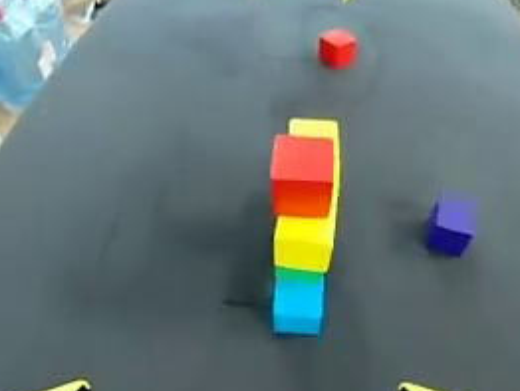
Operator: If the robot picked up the purple cube at <453, 219>, would it need to carry it left or right to reach the yellow cube at <304, 239>?
Robot: Left
Operator: Given the purple cube at <453, 219>, is the blue cube at <298, 296> down or up from it in the picture?
Robot: Down
Operator: The purple cube at <453, 219> stays put; if you carried the red cube at <298, 159> there, would you move it right or left across the image?
Robot: Right
Operator: Is the red cube at <298, 159> less wide than 40 mm? Write 1 for yes and 0 for no.
Robot: 1
Operator: Picture-wise, does getting the purple cube at <453, 219> to the red cube at <298, 159> require moving it down or up?
Robot: Up
